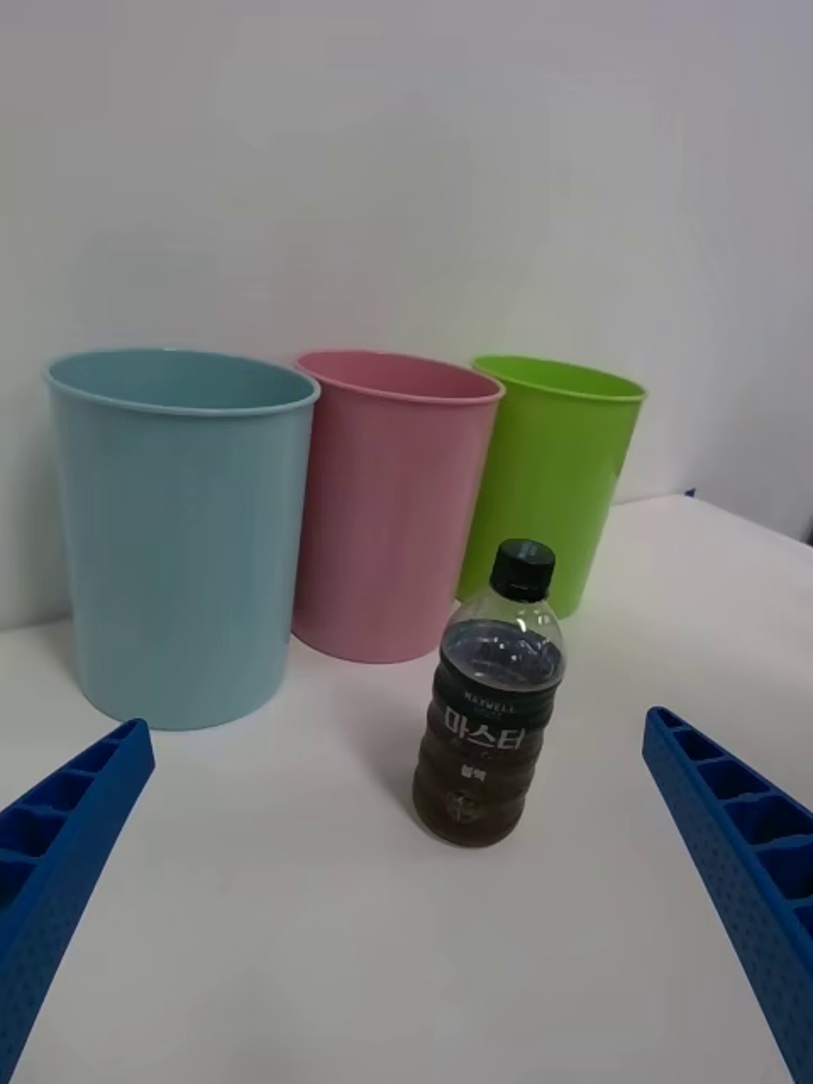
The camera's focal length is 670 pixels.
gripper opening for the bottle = 7 cm
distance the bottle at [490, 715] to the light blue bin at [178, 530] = 20 cm
